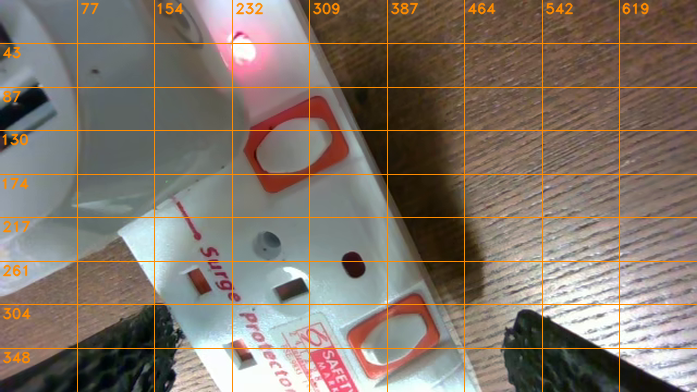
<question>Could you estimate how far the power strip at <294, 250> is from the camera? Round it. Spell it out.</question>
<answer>eight centimetres</answer>
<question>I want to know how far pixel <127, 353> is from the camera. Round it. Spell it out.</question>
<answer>eight centimetres</answer>
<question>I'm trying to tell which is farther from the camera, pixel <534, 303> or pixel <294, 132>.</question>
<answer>pixel <534, 303></answer>
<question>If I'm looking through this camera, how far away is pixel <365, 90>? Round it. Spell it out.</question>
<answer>ten centimetres</answer>
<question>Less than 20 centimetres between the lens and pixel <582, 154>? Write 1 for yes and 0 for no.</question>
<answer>1</answer>
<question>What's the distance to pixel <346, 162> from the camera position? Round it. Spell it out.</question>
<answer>eight centimetres</answer>
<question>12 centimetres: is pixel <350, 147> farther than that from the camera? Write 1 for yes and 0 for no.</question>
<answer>0</answer>
